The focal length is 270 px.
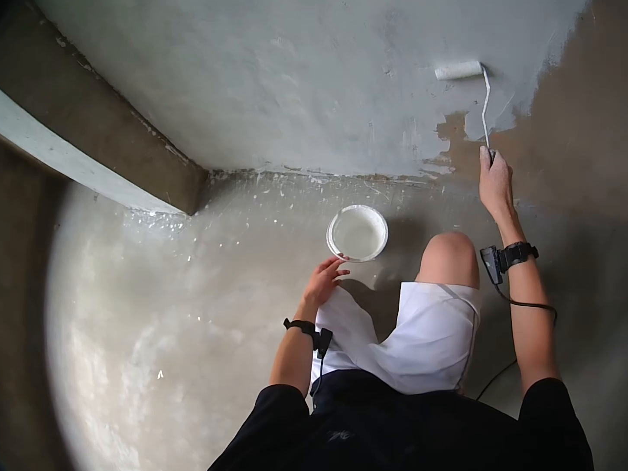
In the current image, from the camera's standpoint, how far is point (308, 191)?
104.7 cm

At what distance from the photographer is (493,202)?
1.282 ft

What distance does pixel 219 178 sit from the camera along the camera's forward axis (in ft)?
3.820

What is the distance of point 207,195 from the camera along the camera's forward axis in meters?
1.160

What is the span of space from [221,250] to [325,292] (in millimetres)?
548

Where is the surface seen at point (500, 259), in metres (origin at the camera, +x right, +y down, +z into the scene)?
(0.329, 0.042, 0.386)

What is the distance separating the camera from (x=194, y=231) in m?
1.124

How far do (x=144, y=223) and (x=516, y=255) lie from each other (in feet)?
4.957

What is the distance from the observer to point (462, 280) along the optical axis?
0.389 m

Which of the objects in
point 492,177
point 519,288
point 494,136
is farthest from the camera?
point 494,136

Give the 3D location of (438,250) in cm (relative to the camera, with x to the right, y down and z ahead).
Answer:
(20.9, 2.5, 41.6)

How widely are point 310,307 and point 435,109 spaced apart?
1.905ft

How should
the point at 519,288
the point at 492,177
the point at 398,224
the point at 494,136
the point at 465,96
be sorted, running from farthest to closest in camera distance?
the point at 398,224 > the point at 494,136 > the point at 465,96 > the point at 492,177 > the point at 519,288

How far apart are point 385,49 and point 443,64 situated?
119 mm

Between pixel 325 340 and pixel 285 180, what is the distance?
2.268 feet

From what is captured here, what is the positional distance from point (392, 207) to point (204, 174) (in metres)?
0.847

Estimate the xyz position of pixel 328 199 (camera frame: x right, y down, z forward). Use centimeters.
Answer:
(5.4, -13.8, 102.6)

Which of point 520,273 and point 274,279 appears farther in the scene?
point 274,279

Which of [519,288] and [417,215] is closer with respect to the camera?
[519,288]

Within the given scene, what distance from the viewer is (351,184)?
3.360 feet

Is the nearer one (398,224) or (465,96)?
(465,96)

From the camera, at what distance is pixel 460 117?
54.2cm

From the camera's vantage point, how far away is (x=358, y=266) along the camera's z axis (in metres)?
0.924
